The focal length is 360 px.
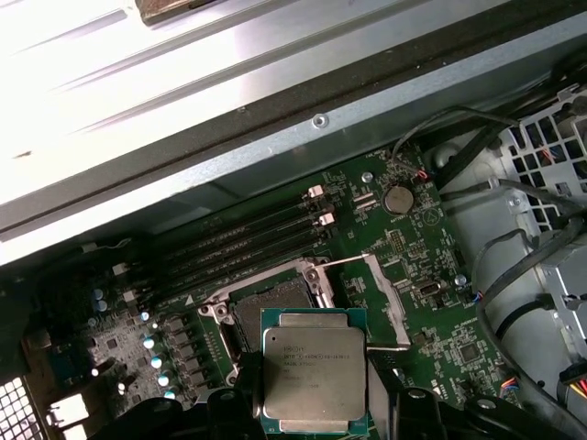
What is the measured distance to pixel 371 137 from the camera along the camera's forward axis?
217mm

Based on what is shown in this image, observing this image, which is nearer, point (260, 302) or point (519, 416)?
point (519, 416)

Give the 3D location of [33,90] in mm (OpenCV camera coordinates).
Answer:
(-207, -107, 285)

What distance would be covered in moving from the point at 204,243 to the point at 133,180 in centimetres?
15.0

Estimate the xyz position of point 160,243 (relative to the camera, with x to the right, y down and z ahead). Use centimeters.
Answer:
(-9.8, 1.4, 26.8)

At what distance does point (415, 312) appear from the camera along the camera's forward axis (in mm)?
264

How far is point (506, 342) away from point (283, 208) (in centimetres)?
19.6

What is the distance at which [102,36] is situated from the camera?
0.28 m

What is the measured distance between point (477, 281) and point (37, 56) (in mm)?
388

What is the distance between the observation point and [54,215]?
0.12m

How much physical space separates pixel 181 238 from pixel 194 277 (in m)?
0.03

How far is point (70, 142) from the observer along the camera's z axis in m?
0.28

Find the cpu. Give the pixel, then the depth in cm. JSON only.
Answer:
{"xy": [314, 371], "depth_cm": 14.5}

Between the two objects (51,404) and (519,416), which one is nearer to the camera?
(519,416)

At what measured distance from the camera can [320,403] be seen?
0.474 feet

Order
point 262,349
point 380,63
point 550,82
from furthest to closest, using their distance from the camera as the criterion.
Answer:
point 550,82 > point 262,349 > point 380,63

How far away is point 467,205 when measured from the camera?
0.28 metres

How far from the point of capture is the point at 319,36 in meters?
0.28
